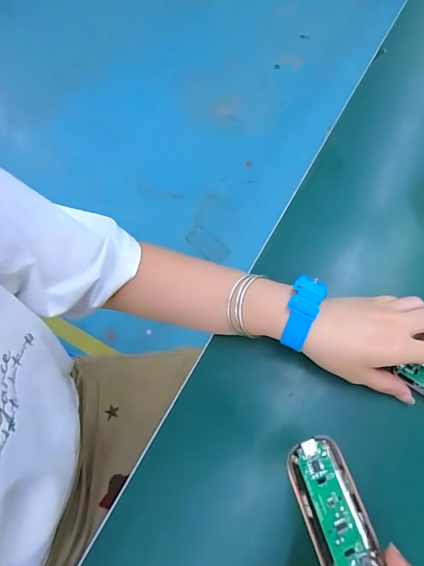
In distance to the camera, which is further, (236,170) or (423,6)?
(236,170)

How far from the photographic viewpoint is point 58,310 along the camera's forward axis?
303mm

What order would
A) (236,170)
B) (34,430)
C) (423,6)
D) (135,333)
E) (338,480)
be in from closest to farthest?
(338,480)
(34,430)
(423,6)
(135,333)
(236,170)

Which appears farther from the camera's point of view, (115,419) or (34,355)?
(115,419)

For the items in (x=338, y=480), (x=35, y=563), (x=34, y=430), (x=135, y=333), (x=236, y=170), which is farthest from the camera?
(x=236, y=170)

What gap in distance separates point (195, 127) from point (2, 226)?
1.758 m

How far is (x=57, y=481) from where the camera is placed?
0.309m

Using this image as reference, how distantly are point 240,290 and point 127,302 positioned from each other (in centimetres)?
11.6

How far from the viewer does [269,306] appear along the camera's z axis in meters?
0.290

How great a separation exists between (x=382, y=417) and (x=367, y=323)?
9.8cm

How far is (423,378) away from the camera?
0.299 m

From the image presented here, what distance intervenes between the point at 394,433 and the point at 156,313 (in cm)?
24.3

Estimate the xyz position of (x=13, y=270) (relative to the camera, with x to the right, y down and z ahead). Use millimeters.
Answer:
(-133, -12, 256)

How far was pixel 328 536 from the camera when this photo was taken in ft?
0.611

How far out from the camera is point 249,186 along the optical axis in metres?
1.171

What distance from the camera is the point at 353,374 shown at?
282 millimetres

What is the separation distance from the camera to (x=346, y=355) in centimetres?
27.6

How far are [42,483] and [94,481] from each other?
0.177m

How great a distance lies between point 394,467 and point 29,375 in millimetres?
306

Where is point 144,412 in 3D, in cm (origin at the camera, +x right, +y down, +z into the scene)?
(-7.8, 15.5, 47.1)

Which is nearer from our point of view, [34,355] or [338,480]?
[338,480]

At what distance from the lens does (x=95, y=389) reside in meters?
0.485

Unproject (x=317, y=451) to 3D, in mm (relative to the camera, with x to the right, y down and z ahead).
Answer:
(60, 90, 197)
